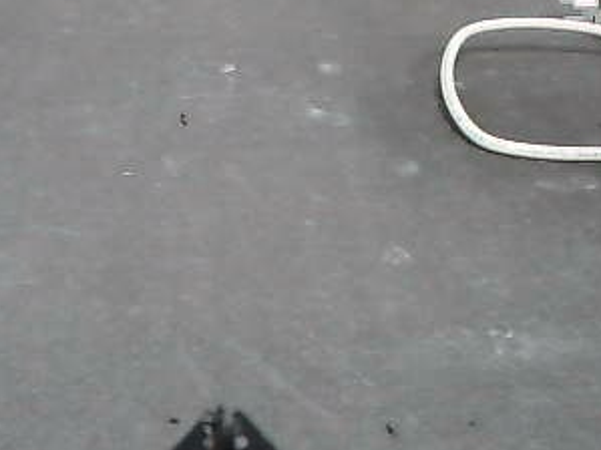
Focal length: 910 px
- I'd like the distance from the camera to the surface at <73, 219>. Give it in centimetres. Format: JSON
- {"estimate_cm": 41}
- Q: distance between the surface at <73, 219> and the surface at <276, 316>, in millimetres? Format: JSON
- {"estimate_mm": 115}
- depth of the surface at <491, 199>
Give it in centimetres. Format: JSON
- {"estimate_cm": 45}
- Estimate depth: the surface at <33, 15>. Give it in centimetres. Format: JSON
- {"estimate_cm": 65}
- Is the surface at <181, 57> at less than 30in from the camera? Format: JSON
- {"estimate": true}
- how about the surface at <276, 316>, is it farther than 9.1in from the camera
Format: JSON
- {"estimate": true}
